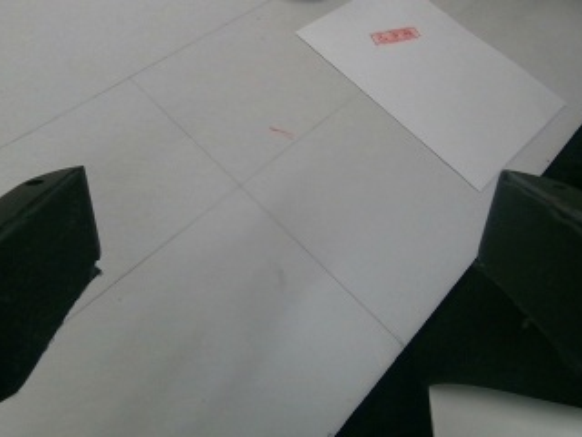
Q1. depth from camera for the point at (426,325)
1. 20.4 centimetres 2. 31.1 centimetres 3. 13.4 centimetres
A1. 1

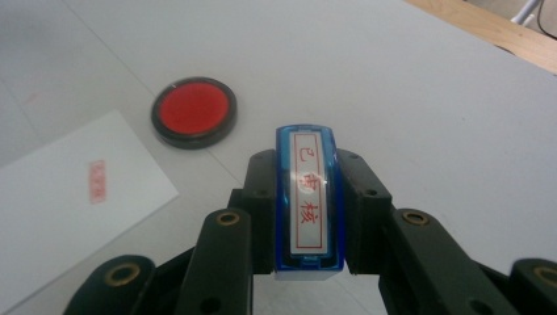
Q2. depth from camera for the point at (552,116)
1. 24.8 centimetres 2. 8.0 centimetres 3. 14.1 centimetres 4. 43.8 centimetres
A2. 1

